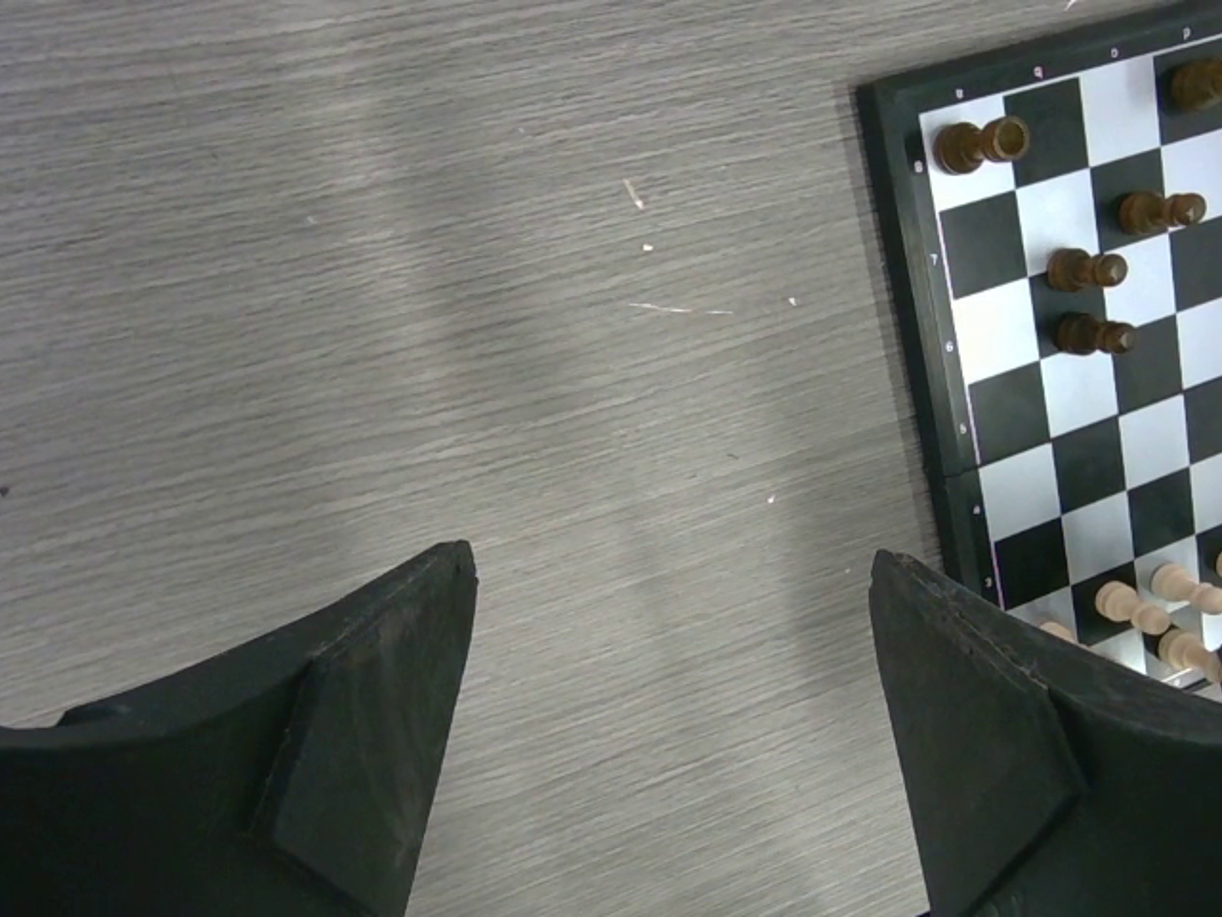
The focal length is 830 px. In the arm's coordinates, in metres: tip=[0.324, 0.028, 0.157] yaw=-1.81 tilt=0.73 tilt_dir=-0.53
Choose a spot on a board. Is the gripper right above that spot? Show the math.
Board: at (1125, 463)
Going straight down, the gripper lands at: (569, 440)
Gap right in the image ≈ 0.221 m
Gap up in the image ≈ -0.016 m
Image right, in the arm's axes = (cos(yaw), sin(yaw)) = (cos(-1.81), sin(-1.81)) = (-0.237, -0.972)
Image up, in the arm's axes = (-sin(yaw), cos(yaw)) = (0.972, -0.237)
Move = gap right × image right + gap up × image up = 0.221 × (-0.237, -0.972) + (-0.016) × (0.972, -0.237) = (-0.068, -0.211) m
Goal = tip + move = (0.324, 0.028) + (-0.068, -0.211) = (0.256, -0.183) m
Distance to move = √((-0.068)² + (-0.211)²) = 0.222 m
Lined up (within 0.02 m)? 0.222 ≥ 0.02, so no
